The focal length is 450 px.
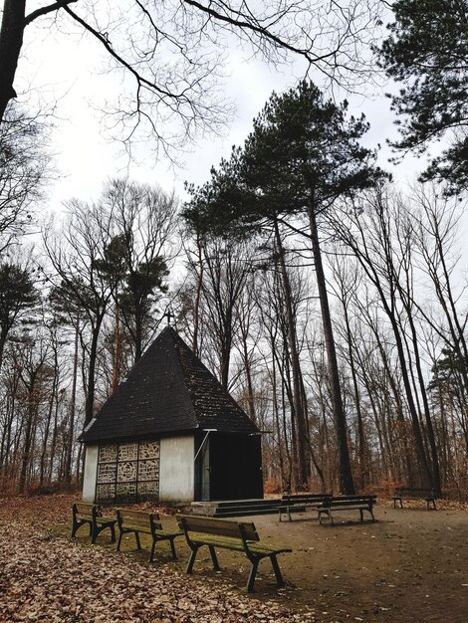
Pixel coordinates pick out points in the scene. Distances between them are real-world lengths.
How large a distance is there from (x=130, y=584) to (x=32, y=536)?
5.58 m

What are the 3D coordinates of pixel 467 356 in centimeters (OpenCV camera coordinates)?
(1107, 215, 2156)

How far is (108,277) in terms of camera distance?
24.3 metres

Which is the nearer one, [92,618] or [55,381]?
[92,618]

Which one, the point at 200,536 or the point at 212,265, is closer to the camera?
the point at 200,536

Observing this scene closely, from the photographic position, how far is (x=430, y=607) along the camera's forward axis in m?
5.19

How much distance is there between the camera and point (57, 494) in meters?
24.3

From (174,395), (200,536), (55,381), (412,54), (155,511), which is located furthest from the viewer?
(55,381)

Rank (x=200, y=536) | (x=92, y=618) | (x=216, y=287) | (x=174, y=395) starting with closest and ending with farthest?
(x=92, y=618), (x=200, y=536), (x=174, y=395), (x=216, y=287)

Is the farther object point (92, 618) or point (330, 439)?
point (330, 439)

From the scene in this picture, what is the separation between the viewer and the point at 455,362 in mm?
24672

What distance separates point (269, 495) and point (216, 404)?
6.04m

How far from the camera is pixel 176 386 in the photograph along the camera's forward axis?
17.8 meters

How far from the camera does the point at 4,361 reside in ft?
97.8

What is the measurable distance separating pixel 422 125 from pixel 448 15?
90.8 inches

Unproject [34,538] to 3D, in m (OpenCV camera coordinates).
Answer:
(-4.47, 5.10, 10.19)

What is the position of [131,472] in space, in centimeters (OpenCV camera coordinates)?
(-386, 608, 1719)

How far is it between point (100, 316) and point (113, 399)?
19.7 ft

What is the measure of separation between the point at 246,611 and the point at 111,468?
1398 centimetres

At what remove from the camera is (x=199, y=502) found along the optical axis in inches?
580

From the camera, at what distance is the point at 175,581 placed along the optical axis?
6.37 m

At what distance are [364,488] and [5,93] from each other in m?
25.9

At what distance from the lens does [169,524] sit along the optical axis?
468 inches
